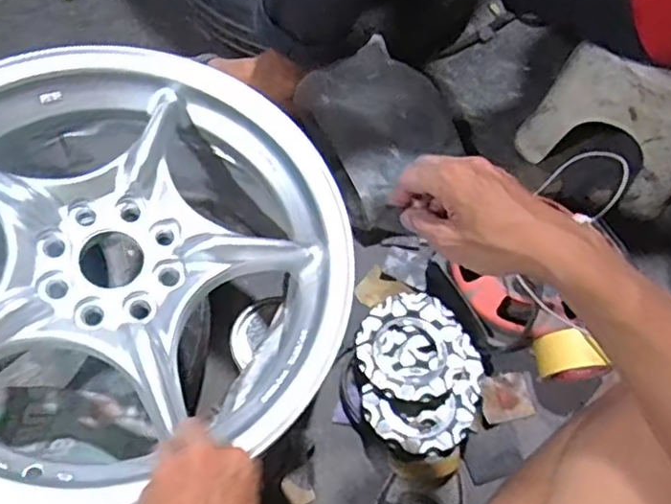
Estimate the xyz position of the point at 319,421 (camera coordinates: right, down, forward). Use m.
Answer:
(-0.021, 0.217, 0.790)

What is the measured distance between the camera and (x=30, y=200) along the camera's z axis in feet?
1.675

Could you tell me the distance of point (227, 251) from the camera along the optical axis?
53.9 cm

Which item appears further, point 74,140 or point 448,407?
point 448,407

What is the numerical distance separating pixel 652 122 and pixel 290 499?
0.659 m

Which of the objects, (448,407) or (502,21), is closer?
(448,407)

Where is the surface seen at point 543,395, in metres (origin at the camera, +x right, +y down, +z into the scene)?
(0.299, 0.207, 0.894)

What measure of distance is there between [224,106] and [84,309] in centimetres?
22.9

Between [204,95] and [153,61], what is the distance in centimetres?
5.4

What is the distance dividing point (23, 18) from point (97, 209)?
0.698m

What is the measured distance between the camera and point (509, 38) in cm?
105.9

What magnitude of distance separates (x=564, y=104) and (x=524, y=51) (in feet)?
0.725

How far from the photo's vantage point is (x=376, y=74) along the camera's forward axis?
2.873 feet

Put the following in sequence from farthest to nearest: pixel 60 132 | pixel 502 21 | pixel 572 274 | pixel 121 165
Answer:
pixel 502 21 → pixel 60 132 → pixel 121 165 → pixel 572 274

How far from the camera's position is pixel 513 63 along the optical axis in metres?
1.051

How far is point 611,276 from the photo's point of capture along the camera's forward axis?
1.285 ft

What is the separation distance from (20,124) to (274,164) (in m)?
0.239

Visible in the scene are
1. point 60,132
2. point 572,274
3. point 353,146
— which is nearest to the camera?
point 572,274

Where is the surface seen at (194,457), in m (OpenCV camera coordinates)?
(-0.081, 0.118, 0.351)

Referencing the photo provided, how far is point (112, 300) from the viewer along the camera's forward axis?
0.511 m

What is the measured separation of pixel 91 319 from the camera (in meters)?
0.517

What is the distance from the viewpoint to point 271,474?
747mm

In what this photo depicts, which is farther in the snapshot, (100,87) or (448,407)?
(448,407)
